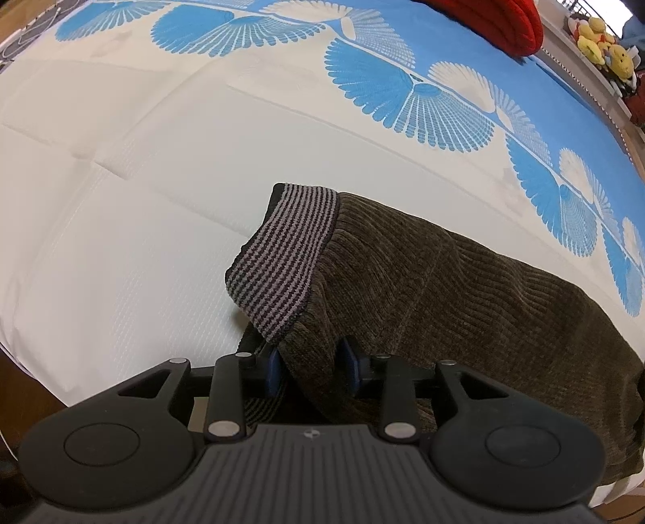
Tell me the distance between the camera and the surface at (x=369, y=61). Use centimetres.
35.7
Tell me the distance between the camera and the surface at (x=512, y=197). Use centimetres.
33.7
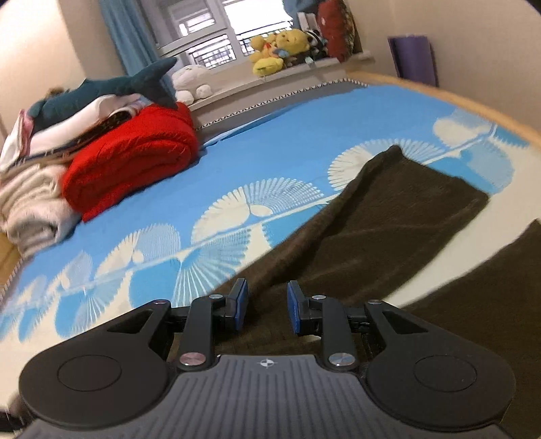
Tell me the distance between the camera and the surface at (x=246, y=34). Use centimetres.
166.8
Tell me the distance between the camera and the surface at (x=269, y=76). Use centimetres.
115.6
